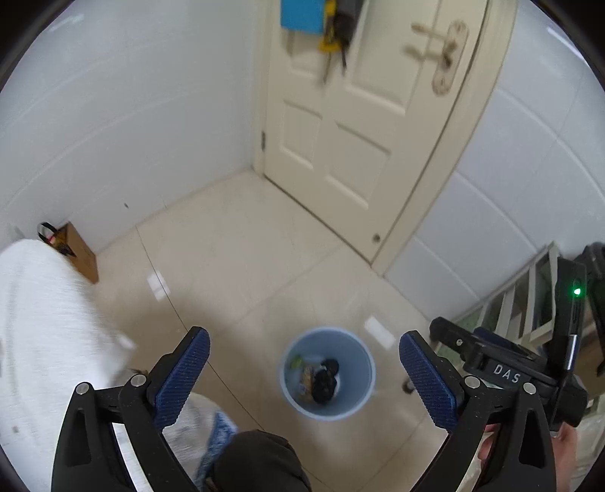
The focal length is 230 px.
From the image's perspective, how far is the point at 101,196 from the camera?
606 millimetres
